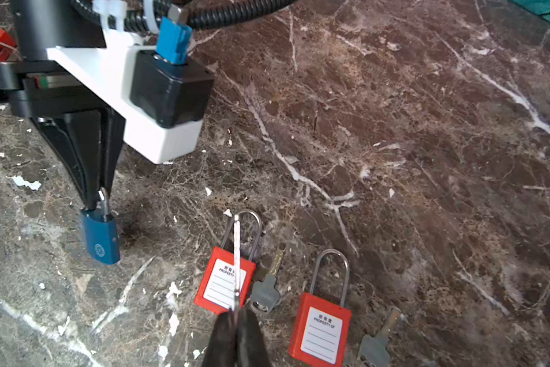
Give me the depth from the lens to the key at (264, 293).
26.0 centimeters
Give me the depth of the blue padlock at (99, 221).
22.5 centimeters
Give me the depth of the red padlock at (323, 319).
23.7 centimeters
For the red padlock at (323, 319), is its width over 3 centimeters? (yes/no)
yes
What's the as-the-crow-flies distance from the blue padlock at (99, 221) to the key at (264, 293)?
14.8 centimeters
